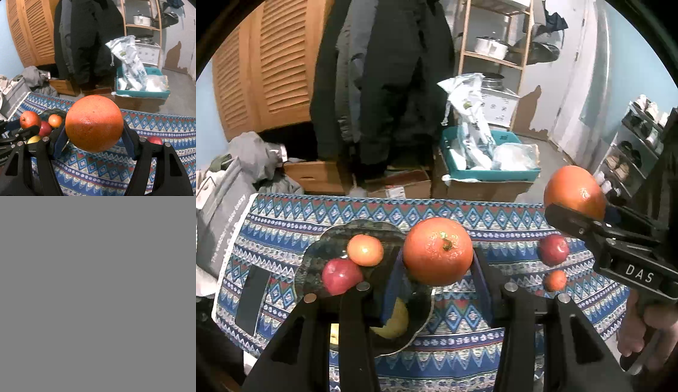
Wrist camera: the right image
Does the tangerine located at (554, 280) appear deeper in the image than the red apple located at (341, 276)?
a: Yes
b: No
a
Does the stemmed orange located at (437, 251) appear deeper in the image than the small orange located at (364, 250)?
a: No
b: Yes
a
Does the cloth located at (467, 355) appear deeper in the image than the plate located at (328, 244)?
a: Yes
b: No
b
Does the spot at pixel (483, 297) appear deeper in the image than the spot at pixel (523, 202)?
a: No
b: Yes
a
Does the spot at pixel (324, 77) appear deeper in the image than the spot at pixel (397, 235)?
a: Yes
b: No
a
